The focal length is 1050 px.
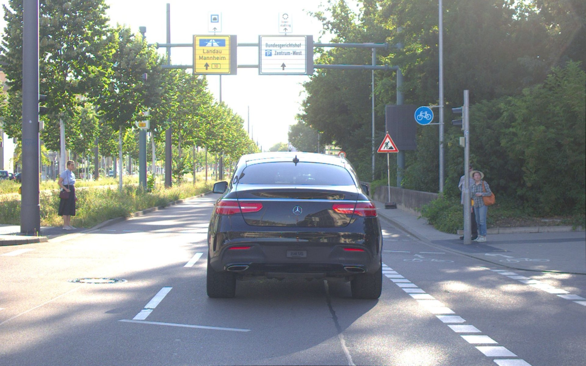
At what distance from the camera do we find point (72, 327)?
980 cm

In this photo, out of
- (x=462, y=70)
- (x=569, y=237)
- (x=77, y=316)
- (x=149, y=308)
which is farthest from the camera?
(x=462, y=70)

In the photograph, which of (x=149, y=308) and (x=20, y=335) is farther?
(x=149, y=308)

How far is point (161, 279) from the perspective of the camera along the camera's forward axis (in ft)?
47.1

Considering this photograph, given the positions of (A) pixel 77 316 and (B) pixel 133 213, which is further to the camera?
(B) pixel 133 213

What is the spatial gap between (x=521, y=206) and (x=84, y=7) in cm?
1294

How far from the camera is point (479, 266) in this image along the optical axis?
17.8m

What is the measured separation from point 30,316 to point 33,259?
6735 mm

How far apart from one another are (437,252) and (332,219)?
34.8 ft

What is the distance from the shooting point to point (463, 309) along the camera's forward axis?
458 inches

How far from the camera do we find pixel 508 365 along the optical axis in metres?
7.98

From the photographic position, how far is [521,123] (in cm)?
2855

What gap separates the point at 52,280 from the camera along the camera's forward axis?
13984 mm

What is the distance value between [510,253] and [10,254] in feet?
31.6

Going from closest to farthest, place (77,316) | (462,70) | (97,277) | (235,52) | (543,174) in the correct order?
(77,316), (97,277), (543,174), (462,70), (235,52)

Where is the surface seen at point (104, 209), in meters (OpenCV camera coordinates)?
(-5.26, 0.84, 29.57)

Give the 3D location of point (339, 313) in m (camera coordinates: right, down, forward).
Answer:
(0.51, 1.42, 11.09)

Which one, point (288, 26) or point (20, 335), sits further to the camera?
point (288, 26)

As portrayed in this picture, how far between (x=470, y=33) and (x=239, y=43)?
12958mm

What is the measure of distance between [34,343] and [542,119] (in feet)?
70.1

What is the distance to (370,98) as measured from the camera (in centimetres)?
6356

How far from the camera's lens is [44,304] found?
11.4 metres

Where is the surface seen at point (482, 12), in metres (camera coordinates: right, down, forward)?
(6.39, -5.53, 35.01)
